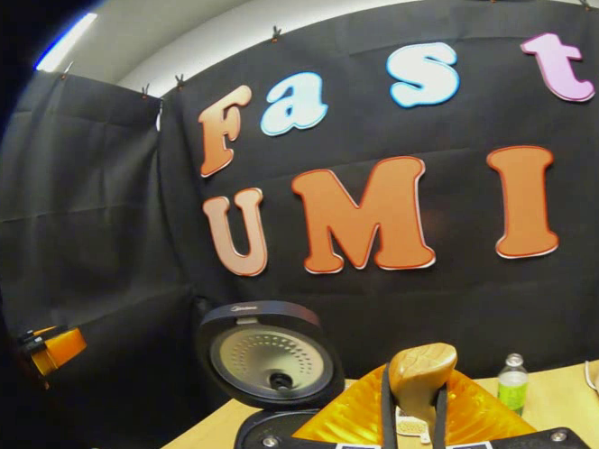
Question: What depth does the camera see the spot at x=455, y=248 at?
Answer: Approximately 60.6cm.

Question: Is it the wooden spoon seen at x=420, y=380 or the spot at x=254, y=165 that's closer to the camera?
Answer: The wooden spoon seen at x=420, y=380 sits closer.

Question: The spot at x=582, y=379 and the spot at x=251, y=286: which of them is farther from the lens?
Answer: Probably the spot at x=251, y=286.

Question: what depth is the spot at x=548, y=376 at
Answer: The spot at x=548, y=376 sits about 41.6cm away.

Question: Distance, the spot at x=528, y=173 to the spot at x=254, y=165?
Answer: It's about 77.9cm.

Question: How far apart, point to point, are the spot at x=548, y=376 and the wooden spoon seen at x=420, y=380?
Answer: 73.0cm or so.

